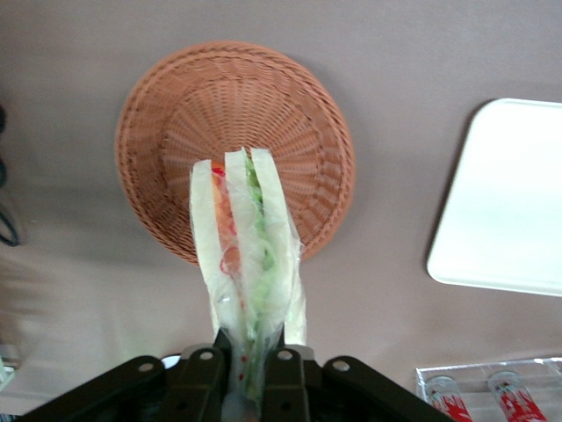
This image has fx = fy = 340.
Find the distance between the point at x=91, y=308 and the camera. Answer: 0.606 m
Need to know if the point at x=419, y=139 is further from the camera than the point at x=154, y=280. Reply YES or NO. Answer: NO
what depth is the tray near x=509, y=202 at Answer: 0.456 m
From where this photo was taken, how far away is the basket near x=168, y=115? Answer: 0.430 m
